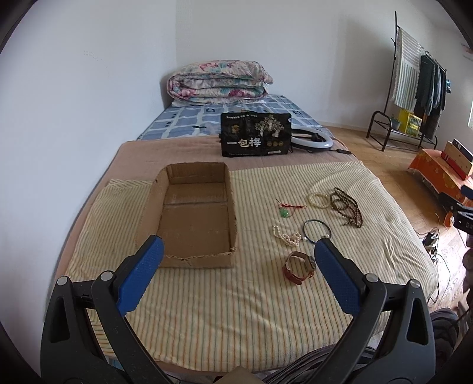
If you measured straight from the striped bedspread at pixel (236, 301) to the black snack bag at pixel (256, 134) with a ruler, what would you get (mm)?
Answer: 483 mm
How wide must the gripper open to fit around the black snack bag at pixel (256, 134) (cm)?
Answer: 15 cm
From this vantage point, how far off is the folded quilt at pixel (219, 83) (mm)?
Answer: 1122 mm
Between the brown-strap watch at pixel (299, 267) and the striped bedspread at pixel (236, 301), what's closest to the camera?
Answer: The striped bedspread
